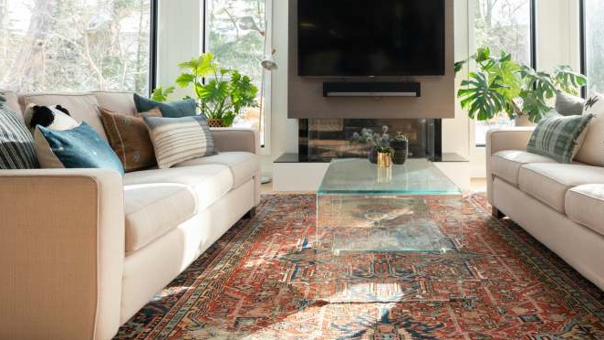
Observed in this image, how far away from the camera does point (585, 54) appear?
5.57 meters

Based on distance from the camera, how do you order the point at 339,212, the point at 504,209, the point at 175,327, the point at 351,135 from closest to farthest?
the point at 175,327
the point at 339,212
the point at 504,209
the point at 351,135

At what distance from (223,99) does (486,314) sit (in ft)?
12.5

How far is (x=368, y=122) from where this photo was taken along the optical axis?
539 cm

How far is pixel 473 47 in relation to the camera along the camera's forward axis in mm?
5388

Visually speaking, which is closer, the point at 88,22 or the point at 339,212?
the point at 339,212

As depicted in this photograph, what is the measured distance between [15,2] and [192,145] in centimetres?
411

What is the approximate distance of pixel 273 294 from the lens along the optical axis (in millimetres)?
2320

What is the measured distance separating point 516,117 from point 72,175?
4310 millimetres

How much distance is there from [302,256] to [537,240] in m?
1.23

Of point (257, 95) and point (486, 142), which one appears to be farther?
point (257, 95)

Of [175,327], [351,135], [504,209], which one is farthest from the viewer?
[351,135]

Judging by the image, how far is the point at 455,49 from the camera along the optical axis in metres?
5.40

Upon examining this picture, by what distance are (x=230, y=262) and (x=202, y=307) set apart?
608 millimetres

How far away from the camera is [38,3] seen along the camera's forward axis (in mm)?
6242

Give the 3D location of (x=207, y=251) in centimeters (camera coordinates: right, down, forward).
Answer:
(-47, 41, 302)

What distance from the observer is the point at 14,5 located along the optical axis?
628cm

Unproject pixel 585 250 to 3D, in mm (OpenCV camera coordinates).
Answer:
(1078, 309, 2071)

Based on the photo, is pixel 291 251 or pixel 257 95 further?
pixel 257 95

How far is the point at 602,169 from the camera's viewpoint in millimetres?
2746

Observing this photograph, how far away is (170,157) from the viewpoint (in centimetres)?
314

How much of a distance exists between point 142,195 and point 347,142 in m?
3.44

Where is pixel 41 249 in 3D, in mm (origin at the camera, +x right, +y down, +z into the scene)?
(-679, 207, 1623)
